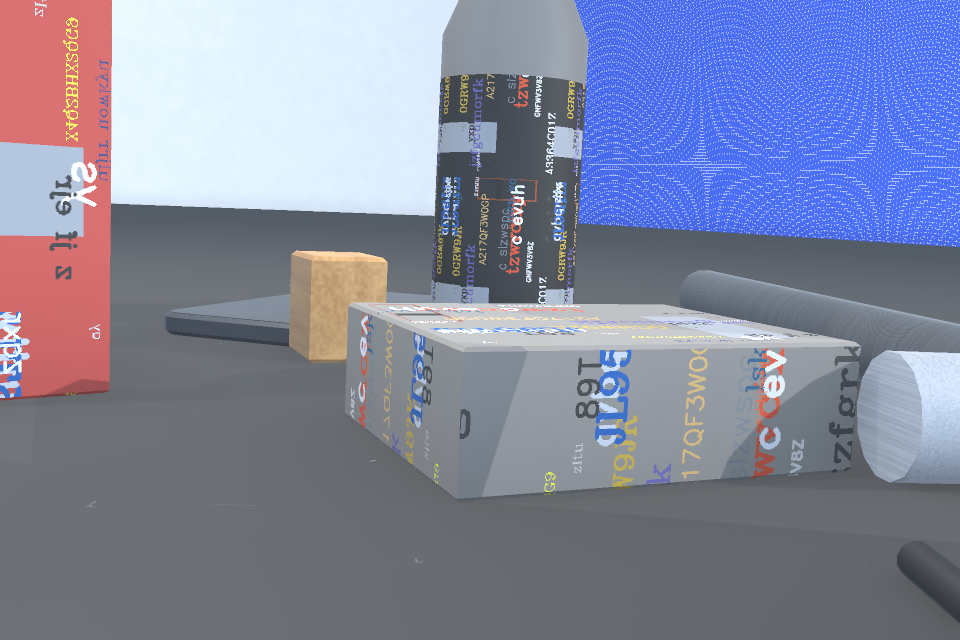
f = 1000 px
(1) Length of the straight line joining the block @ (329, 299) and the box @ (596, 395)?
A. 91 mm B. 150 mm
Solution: B. 150 mm
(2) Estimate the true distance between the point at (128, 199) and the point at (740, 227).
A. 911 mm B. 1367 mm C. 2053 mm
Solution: C. 2053 mm
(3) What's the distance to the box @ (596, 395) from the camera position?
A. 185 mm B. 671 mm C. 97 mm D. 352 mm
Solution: A. 185 mm
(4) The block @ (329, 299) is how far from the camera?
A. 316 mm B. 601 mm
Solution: A. 316 mm
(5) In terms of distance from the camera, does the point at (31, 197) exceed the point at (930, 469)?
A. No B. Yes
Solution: B. Yes
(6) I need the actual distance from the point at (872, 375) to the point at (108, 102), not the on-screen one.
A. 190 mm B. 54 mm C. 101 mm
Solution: A. 190 mm
